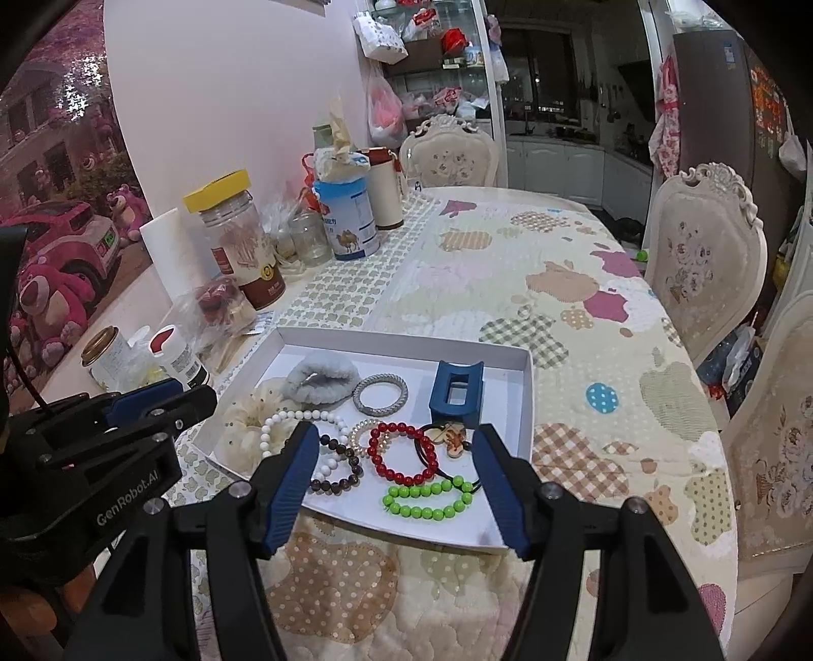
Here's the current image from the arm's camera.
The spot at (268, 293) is 16 mm above the work surface.
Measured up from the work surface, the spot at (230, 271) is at 85 mm.
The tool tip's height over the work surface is 153 mm.
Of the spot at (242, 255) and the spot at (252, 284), the spot at (242, 255) is higher.
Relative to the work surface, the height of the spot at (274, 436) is 31 mm.
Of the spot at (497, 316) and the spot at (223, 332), the spot at (223, 332) is higher.
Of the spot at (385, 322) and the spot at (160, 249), the spot at (160, 249) is higher.
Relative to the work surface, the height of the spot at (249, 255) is 100 mm.
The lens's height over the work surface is 266 mm.
